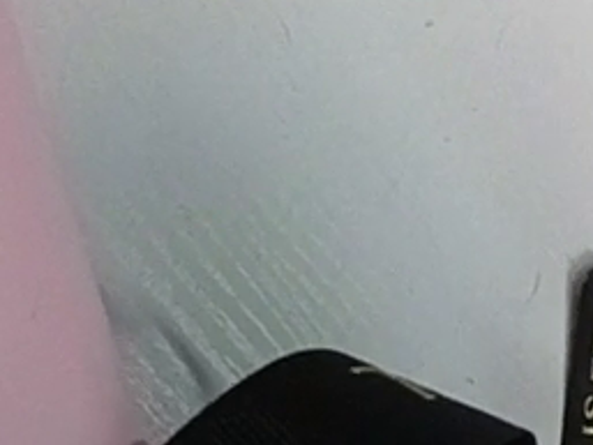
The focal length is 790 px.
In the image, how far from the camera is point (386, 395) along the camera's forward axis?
99 mm

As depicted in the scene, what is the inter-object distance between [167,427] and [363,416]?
6.0 centimetres

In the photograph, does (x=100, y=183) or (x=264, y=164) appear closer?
(x=100, y=183)

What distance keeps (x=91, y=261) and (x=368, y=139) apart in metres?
0.07

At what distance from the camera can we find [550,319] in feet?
0.68

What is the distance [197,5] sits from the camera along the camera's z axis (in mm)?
161

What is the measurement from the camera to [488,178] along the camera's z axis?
20.0 cm

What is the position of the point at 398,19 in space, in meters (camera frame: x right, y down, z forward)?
(0.025, -0.051, 0.192)

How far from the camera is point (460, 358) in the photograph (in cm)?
18.6

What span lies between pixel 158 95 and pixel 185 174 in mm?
17

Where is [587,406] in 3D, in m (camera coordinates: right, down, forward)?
(0.082, 0.050, 0.206)

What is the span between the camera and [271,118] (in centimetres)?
16.7

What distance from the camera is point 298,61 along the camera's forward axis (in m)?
0.17

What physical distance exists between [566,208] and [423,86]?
0.06 meters

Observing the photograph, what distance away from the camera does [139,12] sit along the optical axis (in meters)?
0.15

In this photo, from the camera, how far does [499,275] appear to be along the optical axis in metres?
0.20

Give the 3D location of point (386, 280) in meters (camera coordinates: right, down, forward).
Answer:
(0.020, 0.013, 0.177)

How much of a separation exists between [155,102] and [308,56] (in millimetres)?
40

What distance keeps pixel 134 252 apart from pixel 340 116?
0.193ft
